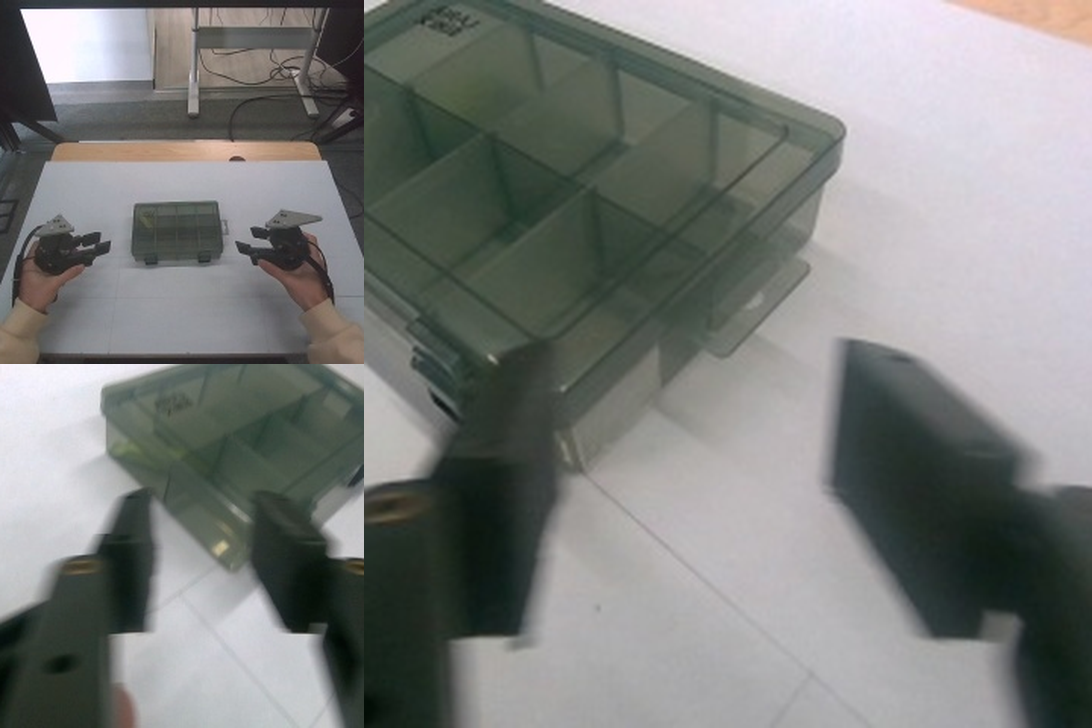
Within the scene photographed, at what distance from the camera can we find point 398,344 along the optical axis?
0.703 feet

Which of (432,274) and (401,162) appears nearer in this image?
(432,274)

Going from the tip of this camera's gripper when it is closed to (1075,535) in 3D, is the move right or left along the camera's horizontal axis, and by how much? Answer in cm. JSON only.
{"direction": "right", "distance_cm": 4.1}

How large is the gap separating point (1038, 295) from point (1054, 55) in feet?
0.493

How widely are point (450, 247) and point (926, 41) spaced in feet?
0.800

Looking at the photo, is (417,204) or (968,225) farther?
(968,225)

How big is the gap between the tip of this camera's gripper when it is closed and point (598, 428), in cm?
7.7

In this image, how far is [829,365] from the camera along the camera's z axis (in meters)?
0.216

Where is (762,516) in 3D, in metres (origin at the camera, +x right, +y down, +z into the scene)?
(0.009, 0.042, 0.186)

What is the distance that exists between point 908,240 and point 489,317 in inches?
6.03

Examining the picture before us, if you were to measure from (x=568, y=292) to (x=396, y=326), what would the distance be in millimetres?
56

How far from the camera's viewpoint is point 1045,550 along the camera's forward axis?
69mm

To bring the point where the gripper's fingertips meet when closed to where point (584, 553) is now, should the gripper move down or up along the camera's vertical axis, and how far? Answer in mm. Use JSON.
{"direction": "down", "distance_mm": 45}

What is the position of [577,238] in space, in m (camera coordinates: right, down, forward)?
(-0.048, -0.040, 0.204)

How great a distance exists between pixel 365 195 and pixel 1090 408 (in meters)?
0.260

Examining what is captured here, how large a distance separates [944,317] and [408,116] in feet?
0.679

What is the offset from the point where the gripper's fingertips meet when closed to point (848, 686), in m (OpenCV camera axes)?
(0.035, 0.071, 0.050)

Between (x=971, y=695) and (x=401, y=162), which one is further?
(x=401, y=162)

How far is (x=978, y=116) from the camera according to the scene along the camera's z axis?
29.3 cm

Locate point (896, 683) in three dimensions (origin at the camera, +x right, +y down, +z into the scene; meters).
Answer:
(0.039, 0.076, 0.163)

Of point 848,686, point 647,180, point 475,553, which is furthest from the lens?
point 647,180

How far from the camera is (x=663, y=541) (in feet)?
0.589

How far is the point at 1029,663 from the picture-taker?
0.223 ft

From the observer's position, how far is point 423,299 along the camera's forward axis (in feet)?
0.546

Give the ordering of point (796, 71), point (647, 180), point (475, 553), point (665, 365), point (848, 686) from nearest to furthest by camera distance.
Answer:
point (475, 553) < point (848, 686) < point (665, 365) < point (647, 180) < point (796, 71)

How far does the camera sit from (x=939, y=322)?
0.747ft

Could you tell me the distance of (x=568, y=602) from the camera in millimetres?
169
